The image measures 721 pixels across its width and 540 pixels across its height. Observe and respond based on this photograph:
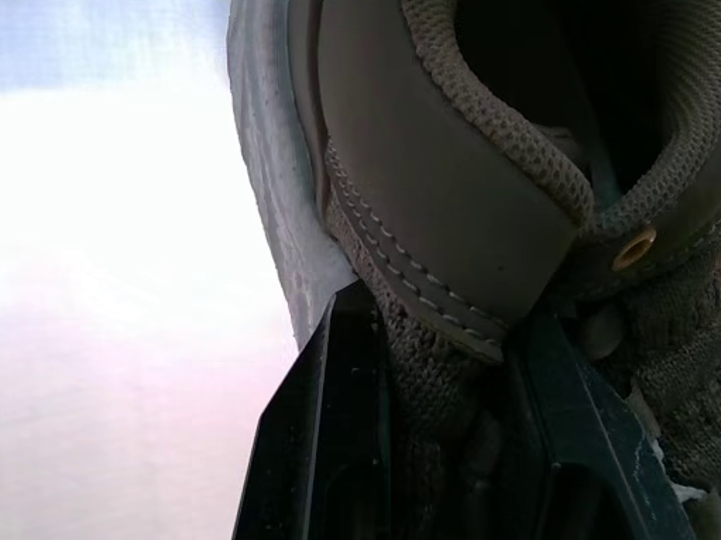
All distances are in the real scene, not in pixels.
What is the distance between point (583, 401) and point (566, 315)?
1.7cm

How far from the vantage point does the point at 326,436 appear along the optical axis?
0.208 feet

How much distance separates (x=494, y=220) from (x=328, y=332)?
2.5cm

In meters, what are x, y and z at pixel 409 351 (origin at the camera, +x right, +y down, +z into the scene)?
(0.006, 0.010, 0.072)

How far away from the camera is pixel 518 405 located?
0.219 feet

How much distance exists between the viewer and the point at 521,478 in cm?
6.7

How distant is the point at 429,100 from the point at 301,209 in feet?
0.14

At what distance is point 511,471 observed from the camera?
70mm

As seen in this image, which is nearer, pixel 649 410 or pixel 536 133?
pixel 536 133

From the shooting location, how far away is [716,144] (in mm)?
76

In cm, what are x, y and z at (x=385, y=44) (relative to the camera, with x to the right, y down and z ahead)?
(0.3, -2.8, 6.8)

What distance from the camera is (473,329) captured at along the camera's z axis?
0.07 meters

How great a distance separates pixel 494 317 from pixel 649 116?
4.5 centimetres

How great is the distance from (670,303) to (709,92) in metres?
0.03

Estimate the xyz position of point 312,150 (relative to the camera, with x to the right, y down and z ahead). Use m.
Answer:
(-0.008, -0.020, 0.094)

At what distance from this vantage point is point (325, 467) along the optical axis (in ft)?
0.20

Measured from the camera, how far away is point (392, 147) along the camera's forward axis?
0.226ft

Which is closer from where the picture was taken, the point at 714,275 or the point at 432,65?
the point at 432,65

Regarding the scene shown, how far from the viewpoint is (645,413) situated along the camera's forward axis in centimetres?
8.7

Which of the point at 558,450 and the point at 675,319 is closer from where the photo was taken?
the point at 558,450

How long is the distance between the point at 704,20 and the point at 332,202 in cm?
6.2
